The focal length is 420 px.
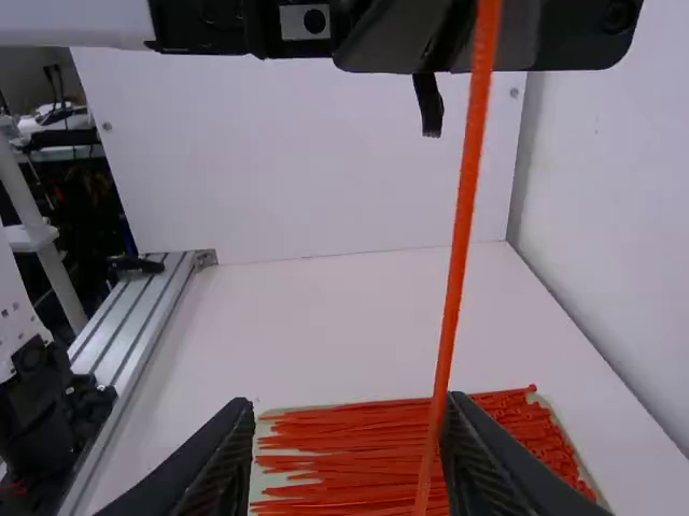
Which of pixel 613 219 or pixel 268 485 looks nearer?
pixel 268 485

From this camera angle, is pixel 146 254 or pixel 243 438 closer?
pixel 243 438

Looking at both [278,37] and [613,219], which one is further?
[613,219]

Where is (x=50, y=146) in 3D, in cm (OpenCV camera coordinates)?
(-104.2, -41.0, 147.2)

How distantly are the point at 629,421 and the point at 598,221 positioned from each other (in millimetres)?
285

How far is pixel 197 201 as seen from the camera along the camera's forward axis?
811 mm

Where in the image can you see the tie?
(462,247)

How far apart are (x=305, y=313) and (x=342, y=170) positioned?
0.280 metres

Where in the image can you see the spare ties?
(377,441)

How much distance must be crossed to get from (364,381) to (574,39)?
0.531 meters

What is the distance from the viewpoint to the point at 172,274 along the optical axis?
0.788 m

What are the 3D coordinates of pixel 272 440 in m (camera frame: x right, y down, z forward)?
(-0.089, 0.215, 0.510)

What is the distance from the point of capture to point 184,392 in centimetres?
58.3

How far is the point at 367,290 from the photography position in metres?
0.771

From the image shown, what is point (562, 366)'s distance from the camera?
590mm

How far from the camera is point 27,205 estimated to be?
3.229ft

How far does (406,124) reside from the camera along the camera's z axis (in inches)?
30.16

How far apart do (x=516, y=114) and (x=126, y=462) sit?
0.815 meters

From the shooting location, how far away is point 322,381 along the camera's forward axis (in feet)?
1.932
